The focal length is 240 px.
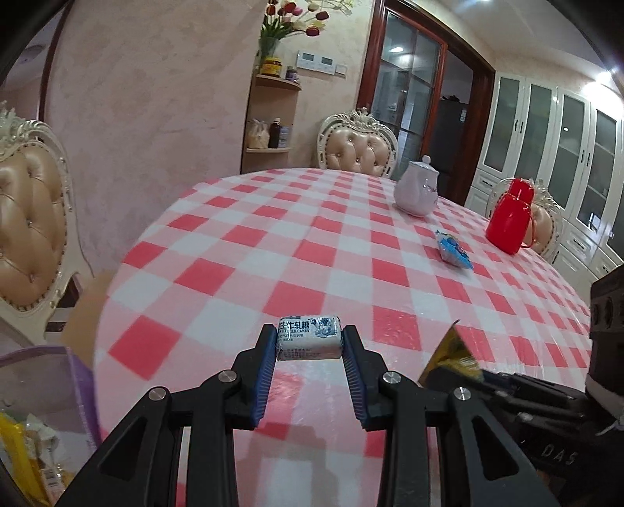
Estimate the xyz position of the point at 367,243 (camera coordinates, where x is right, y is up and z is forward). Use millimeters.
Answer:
(99, 43, 391)

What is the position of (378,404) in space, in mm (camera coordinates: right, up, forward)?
(23, -45, 69)

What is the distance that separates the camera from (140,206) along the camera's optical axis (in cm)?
83.5

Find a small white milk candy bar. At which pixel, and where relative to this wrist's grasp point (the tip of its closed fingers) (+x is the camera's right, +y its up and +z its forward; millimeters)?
[309, 338], offset (1, 1, -18)

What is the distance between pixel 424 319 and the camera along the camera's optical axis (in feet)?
0.825

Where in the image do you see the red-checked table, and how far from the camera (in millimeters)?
(312, 242), 361 millimeters

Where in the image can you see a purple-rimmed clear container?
(43,410)

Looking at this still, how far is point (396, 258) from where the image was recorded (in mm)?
367

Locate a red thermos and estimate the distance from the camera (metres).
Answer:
(509, 220), 0.519 metres

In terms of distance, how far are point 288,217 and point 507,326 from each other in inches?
16.24

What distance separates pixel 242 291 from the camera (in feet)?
0.800

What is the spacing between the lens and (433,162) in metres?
2.296

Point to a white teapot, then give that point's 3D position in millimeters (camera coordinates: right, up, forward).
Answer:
(415, 191), at (267, 193, 533)

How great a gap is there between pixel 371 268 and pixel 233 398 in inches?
11.08

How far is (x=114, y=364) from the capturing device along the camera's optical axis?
0.137 m

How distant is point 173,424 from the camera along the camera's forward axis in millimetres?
62

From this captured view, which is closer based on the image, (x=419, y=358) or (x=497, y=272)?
(x=419, y=358)

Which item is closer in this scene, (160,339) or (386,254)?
(160,339)

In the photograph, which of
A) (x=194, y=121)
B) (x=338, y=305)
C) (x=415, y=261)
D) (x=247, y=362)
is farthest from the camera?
(x=194, y=121)

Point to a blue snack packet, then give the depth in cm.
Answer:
[452,250], 36.6 cm

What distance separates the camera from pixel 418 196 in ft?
1.767

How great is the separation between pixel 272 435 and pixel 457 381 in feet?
0.398

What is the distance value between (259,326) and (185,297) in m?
0.084
